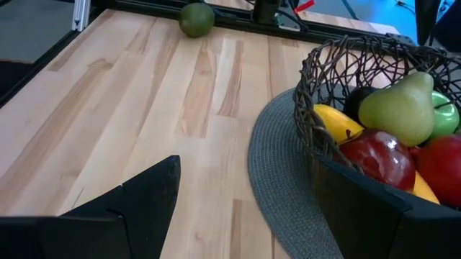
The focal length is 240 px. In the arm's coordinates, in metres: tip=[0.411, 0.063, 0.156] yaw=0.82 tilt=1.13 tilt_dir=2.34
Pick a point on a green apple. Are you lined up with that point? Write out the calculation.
Green apple: at (447, 114)
Going straight down, the gripper lands: below the picture
Offset right in the picture ≈ 0.278 m
Offset up in the picture ≈ 0.157 m
Picture right, in the arm's axes = (cos(yaw), sin(yaw)) = (cos(0.82), sin(0.82)) = (0.682, 0.731)
Picture up, in the arm's axes = (-sin(yaw), cos(yaw)) = (-0.731, 0.682)
Move = offset right × picture right + offset up × picture up = 0.278 × (0.682, 0.731) + 0.157 × (-0.731, 0.682) = (0.075, 0.310) m
Target = tip + move = (0.411, 0.063) + (0.075, 0.310) = (0.486, 0.373) m
Distance to move = √(0.075² + 0.310²) = 0.319 m
Lined up (within 0.02 m)? 0.319 ≥ 0.02, so no
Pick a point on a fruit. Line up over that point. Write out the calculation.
Fruit: at (373, 150)
Going straight down, the gripper lands: below the picture
Offset right in the picture ≈ 0.144 m
Offset up in the picture ≈ 0.086 m
Picture right, in the arm's axes = (cos(yaw), sin(yaw)) = (cos(0.82), sin(0.82)) = (0.682, 0.731)
Picture up, in the arm's axes = (-sin(yaw), cos(yaw)) = (-0.731, 0.682)
Move = offset right × picture right + offset up × picture up = 0.144 × (0.682, 0.731) + 0.086 × (-0.731, 0.682) = (0.035, 0.164) m
Target = tip + move = (0.411, 0.063) + (0.035, 0.164) = (0.446, 0.227) m
Distance to move = √(0.035² + 0.164²) = 0.168 m
Lined up before moving (within 0.02 m)? 0.168 ≥ 0.02, so no
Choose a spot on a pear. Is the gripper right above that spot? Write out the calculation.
Pear: at (396, 110)
Going straight down, the gripper lands: below the picture
Offset right in the picture ≈ 0.184 m
Offset up in the picture ≈ 0.134 m
Picture right, in the arm's axes = (cos(yaw), sin(yaw)) = (cos(0.82), sin(0.82)) = (0.682, 0.731)
Picture up, in the arm's axes = (-sin(yaw), cos(yaw)) = (-0.731, 0.682)
Move = offset right × picture right + offset up × picture up = 0.184 × (0.682, 0.731) + 0.134 × (-0.731, 0.682) = (0.028, 0.226) m
Target = tip + move = (0.411, 0.063) + (0.028, 0.226) = (0.439, 0.289) m
Distance to move = √(0.028² + 0.226²) = 0.228 m
Lined up (within 0.02 m)? 0.228 ≥ 0.02, so no
